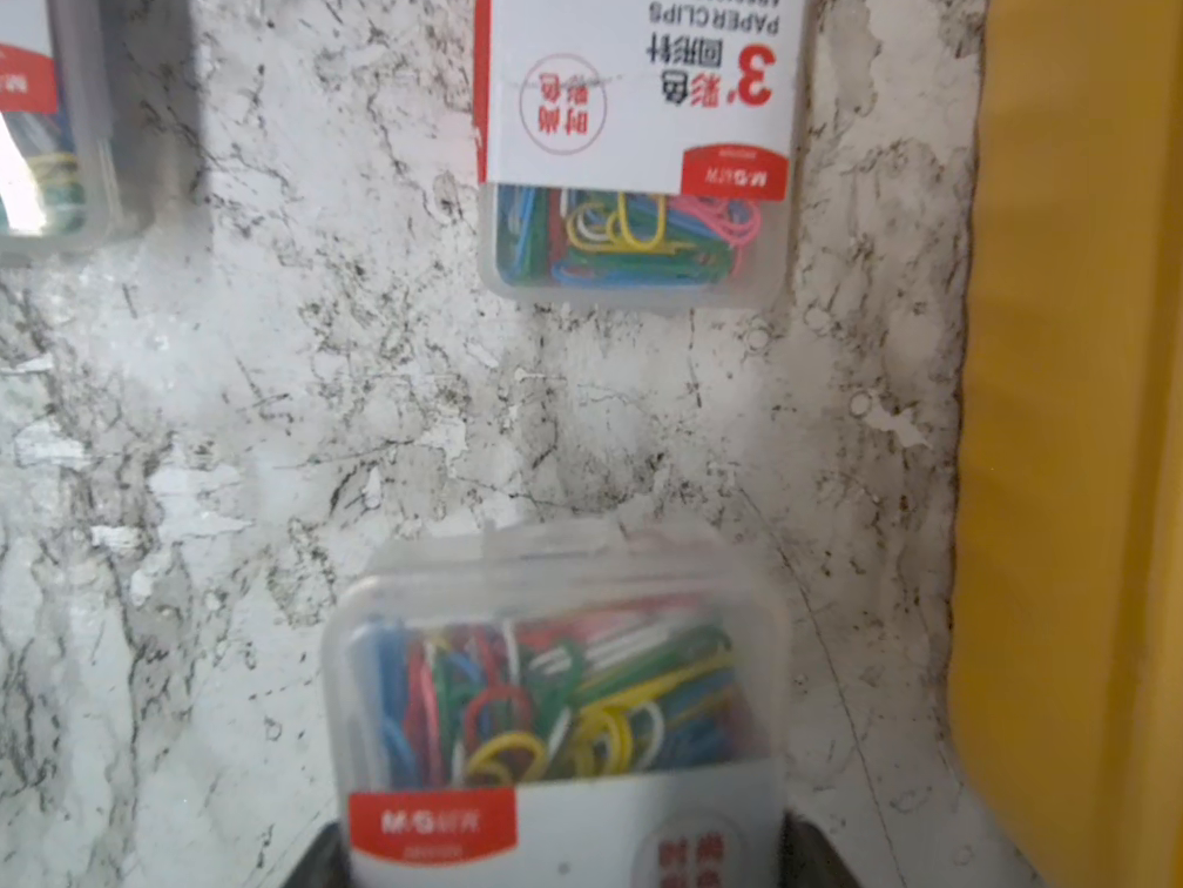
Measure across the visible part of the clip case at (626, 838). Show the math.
Real span ~ 4.7 cm
Endpoints: (349, 850), (780, 832)
Apparent span = sqrt((780 - 349)**2 + (850 - 832)**2) = 431 px
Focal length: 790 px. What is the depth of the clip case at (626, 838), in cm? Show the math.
Distance from the camera = focal length * real span / apparent span = 790 * 4.7 / 431 = 8.6 cm
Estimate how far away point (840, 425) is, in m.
0.167
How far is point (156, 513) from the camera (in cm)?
14.8
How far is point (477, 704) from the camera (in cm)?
8.4
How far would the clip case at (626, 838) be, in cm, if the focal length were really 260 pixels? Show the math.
Distance from the camera = focal length * real span / apparent span = 260 * 4.7 / 431 = 2.8 cm
